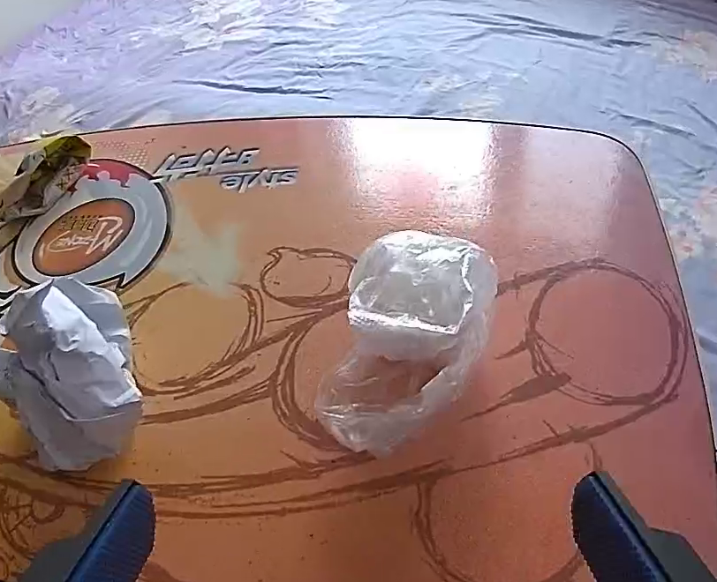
At what distance from the camera does pixel (349, 108) appear (cm)? Number only.
79.4
Where along the depth axis is pixel (602, 55), counting from the camera (cm)? Number only.
88.3
Now find how far pixel (514, 530) is from pixel (250, 399). In cm, please. Number only.
9.7
Find the real distance, not the image one, between pixel (349, 108) and pixel (511, 90). In cm, please. Number only.
26.2
Estimate, in the real 3D scene, the distance from pixel (602, 55) to pixel (629, 288). In cm, please. Number only.
88.9
depth from camera for pixel (629, 288)
In cm, please. Number only.
19.9
Is it the case that pixel (564, 210) is closer to the camera than pixel (250, 399)? Write 1 for yes and 0 for no.
0
